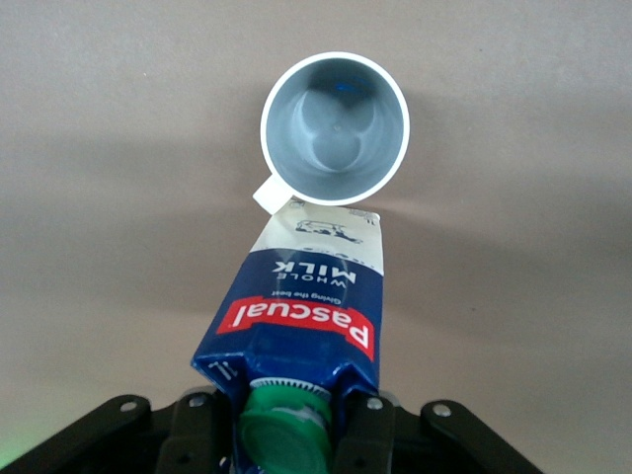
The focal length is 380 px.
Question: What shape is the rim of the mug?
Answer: Round

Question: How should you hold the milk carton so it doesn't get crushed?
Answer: Firmly but without squeezing hard

Question: Find the distance between the spot at pixel x=292, y=352 and the camera.
Answer: ~11.8 cm

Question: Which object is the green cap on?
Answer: The milk carton

Question: The spot at pixel x=266, y=431 vs the cream mug at x=335, y=127: is the first one farther from the camera? True or false?
Answer: false

Question: Given 16 cm, is the spot at pixel x=500, y=382 nearer the camera than that? True or false?
Answer: false

